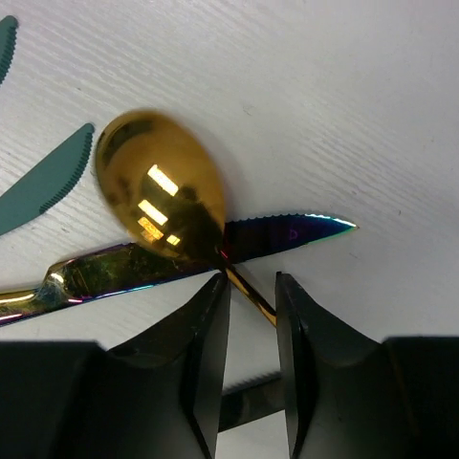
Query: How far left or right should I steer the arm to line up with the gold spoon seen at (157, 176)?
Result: 3.1 centimetres left.
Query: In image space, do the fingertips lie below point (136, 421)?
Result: No.
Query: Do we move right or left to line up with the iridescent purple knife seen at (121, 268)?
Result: left
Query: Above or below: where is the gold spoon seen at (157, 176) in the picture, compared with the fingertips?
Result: In the picture, the gold spoon seen at (157, 176) is above the fingertips.
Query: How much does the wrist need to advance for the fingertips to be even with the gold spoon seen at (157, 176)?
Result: That'd be 1.2 centimetres.
